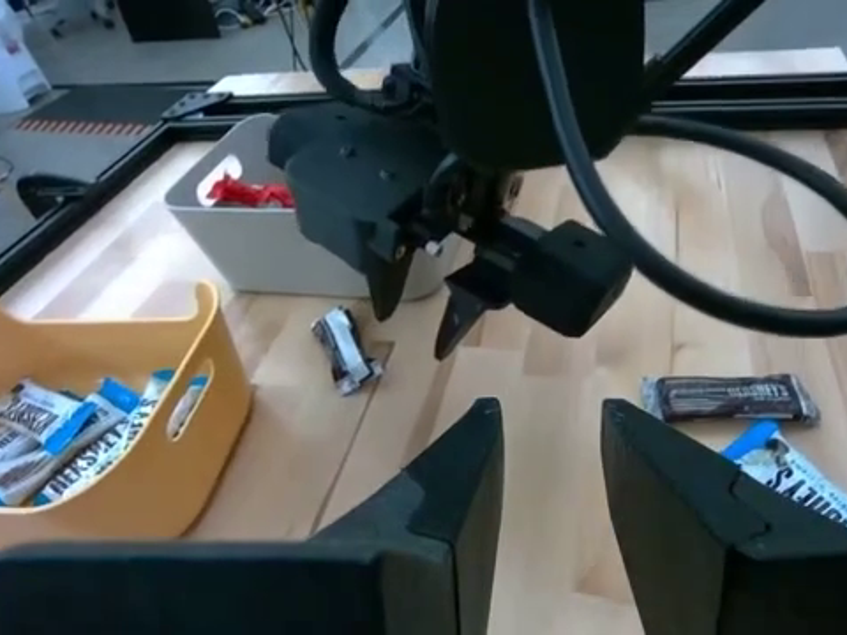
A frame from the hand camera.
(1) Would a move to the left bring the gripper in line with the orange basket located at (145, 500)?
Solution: yes
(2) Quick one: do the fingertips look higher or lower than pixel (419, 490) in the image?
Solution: The fingertips are higher in the image.
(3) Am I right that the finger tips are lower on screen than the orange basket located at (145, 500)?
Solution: No.
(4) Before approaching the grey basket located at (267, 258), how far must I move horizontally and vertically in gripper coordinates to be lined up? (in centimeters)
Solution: To line the gripper up with the grey basket located at (267, 258) in its own frame, it should move 17.4 cm to the left and 3.8 cm down.
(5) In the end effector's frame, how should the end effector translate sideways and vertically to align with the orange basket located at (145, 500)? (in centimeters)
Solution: The sideways and vertical offset from the gripper's axis to the orange basket located at (145, 500) is 17.4 cm to the left and 11.1 cm down.
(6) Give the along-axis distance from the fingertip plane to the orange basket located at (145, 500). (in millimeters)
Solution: Around 120 mm to go.
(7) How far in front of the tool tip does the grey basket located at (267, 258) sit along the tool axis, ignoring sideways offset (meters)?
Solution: Estimated 0.292 m.
